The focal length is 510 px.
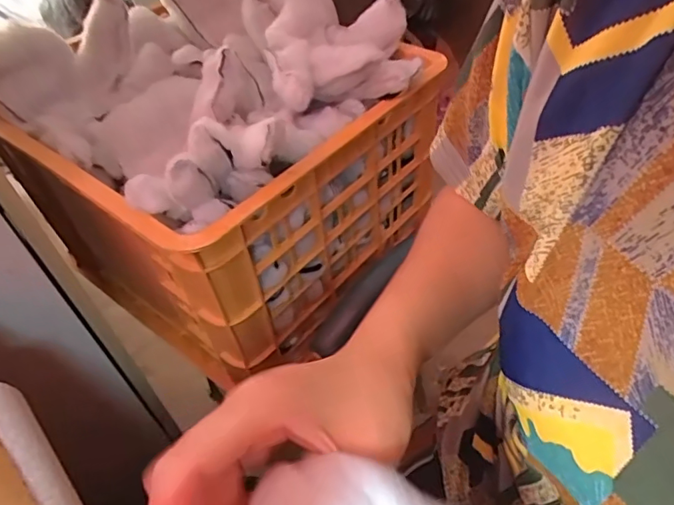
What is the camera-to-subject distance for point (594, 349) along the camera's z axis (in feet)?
0.695

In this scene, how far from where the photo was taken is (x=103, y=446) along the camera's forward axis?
60.6cm

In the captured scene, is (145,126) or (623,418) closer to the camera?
(623,418)

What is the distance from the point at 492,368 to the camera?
38.1 cm

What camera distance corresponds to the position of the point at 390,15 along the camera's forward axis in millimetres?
569

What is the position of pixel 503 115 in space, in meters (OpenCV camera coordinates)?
(0.090, -0.074, 0.272)

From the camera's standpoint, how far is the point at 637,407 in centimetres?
20.0

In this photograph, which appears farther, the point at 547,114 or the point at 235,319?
the point at 235,319

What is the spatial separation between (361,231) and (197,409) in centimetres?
88.1

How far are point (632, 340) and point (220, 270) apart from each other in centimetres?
32.5

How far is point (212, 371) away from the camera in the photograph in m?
0.652

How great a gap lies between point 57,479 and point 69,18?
1477 mm

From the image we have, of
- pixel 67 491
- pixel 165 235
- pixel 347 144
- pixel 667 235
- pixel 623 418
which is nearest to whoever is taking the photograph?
pixel 667 235

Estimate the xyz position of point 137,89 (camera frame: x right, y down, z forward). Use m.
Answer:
(-0.222, -0.182, 0.591)

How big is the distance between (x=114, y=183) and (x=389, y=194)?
0.960 ft

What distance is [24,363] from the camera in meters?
0.520

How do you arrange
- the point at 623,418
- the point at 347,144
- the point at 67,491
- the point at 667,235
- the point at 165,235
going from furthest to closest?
the point at 347,144 → the point at 165,235 → the point at 67,491 → the point at 623,418 → the point at 667,235

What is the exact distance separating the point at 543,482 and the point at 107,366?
0.488 m

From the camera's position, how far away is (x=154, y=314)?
0.663 meters

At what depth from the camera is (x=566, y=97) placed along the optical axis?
20.2 cm

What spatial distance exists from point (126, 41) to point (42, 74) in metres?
0.096

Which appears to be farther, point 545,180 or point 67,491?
point 67,491

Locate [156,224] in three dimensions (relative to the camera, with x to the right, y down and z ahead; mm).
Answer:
(-142, -22, 417)
